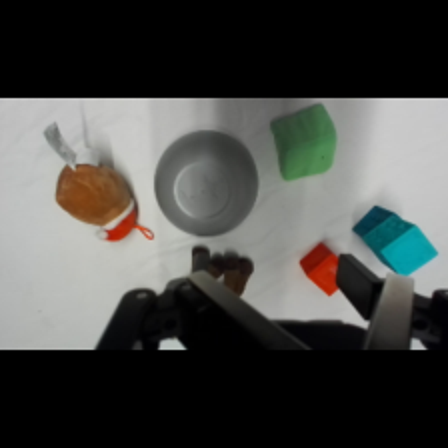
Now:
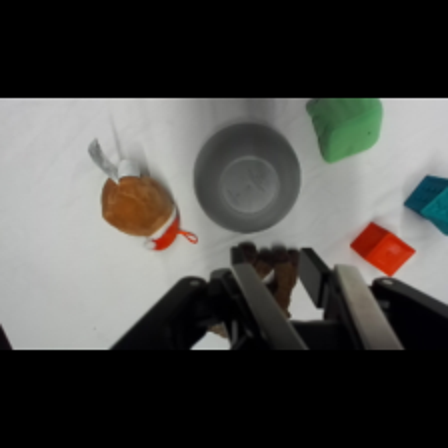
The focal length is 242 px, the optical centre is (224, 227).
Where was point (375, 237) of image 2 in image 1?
[319, 256]
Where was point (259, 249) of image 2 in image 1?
[212, 253]
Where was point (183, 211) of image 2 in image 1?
[142, 206]
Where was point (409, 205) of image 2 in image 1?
[356, 230]
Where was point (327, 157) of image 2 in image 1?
[284, 174]
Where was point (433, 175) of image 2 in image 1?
[380, 206]
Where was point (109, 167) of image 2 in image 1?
[66, 152]
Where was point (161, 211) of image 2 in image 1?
[115, 202]
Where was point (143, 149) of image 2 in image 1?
[109, 140]
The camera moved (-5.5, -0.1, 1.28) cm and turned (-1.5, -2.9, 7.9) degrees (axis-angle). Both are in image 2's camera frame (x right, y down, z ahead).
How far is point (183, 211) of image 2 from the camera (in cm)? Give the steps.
Same point in image 1: (142, 206)
Lens distortion: small
Without the rotation = (142, 206) rotated by (1.5, 2.9, -7.9) degrees = (153, 210)
Disparity in x = 153 − 183 = -30 px
Pixels from centre = 153 − 224 = -71 px
Depth = (focal length × move right − pixels from centre × move ahead) / disparity = (242 × (-5.5) − (-71) × 1.28) / (-30) = (-1331 − (-90.88)) / (-30) = -1240.12 / (-30) = 41.3 cm
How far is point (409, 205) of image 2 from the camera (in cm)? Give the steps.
Same point in image 1: (356, 230)
Lens distortion: small
Without the rotation = (356, 230) rotated by (1.5, 2.9, -7.9) degrees = (371, 204)
Disparity in x = 371 − 409 = -38 px
Pixels from centre = 371 − 224 = 147 px
Depth = (focal length × move right − pixels from centre × move ahead) / disparity = (242 × (-5.5) − 147 × 1.28) / (-38) = (-1331 − 188.16) / (-38) = -1519.16 / (-38) = 40.0 cm
